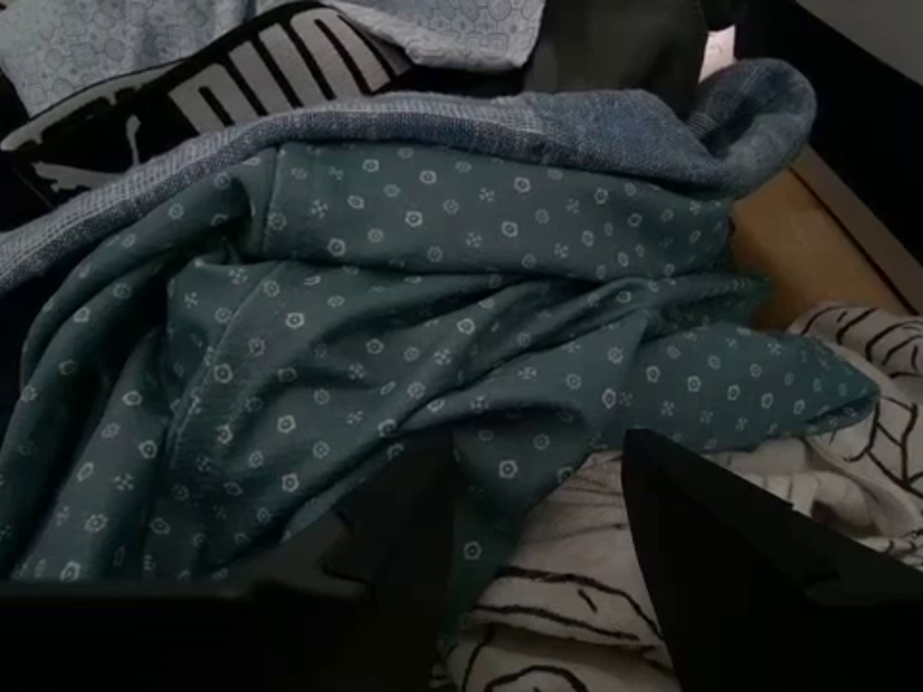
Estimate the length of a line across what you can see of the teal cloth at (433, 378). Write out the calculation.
Physical span: about 18.2 cm
Edges: (26, 349), (866, 410)
Span in pixels = sqrt((866 - 26)^2 + (410 - 349)^2) = 842 px
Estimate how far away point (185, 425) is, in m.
0.102
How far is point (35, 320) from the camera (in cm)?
10.9
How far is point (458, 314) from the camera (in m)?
0.114
